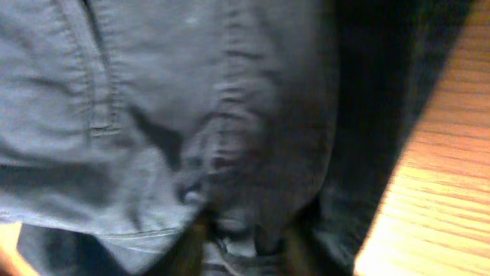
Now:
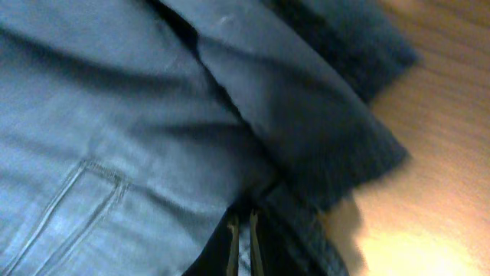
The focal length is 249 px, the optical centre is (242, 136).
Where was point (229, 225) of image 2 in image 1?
on the gripper
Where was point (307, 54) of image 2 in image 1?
out of view
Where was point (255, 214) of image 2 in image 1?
on the gripper
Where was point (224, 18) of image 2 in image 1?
out of view
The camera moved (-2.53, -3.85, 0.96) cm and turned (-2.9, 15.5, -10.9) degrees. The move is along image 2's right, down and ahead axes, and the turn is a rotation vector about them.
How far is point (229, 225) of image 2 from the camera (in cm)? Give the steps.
Same point in image 1: it moves with the camera, so can't triangulate
Estimated depth ~ 7.7 cm
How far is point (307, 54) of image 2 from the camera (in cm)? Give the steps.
Same point in image 1: out of view, so can't triangulate
Estimated depth ~ 8.9 cm
